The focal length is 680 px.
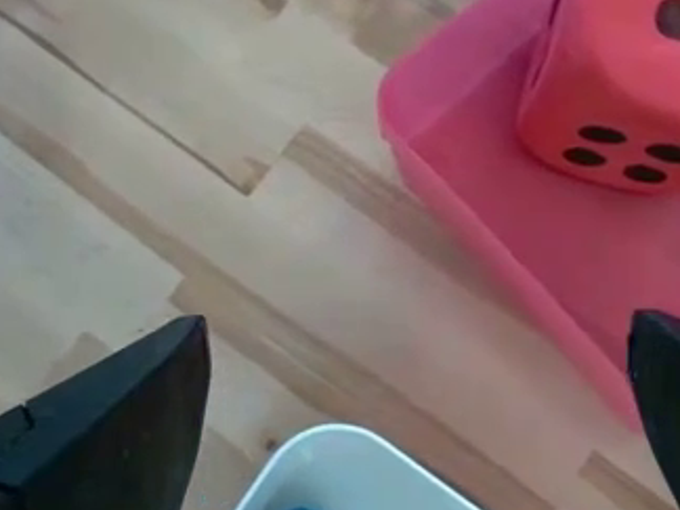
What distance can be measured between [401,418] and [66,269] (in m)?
0.16

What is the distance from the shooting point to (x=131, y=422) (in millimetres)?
79

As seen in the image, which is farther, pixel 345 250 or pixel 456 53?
pixel 345 250

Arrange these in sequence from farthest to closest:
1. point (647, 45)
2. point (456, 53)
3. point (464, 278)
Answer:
point (464, 278) → point (456, 53) → point (647, 45)

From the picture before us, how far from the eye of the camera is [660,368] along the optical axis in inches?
3.77

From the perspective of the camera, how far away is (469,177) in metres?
0.30

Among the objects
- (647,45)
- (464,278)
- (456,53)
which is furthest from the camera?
(464,278)

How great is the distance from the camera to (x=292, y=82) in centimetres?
31.7

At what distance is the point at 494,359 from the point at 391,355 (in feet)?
0.14

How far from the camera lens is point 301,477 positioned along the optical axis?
0.27 meters

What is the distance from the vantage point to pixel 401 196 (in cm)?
30.5

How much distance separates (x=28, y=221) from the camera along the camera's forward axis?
310mm

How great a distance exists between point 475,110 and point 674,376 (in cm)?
23.3

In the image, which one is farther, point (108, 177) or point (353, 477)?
point (108, 177)

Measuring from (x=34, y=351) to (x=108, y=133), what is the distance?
10.2cm

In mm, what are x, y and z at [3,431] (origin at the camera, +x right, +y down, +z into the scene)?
(-34, 18, 71)

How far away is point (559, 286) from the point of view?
295mm

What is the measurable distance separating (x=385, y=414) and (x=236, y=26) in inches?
7.53

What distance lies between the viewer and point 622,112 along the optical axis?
23.1 centimetres

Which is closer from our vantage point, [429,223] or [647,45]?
[647,45]

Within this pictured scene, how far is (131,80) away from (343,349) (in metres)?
0.16

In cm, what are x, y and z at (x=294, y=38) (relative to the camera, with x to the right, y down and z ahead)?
(-2.1, -10.2, 32.1)

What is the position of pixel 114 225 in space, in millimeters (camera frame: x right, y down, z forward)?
(-100, -13, 308)
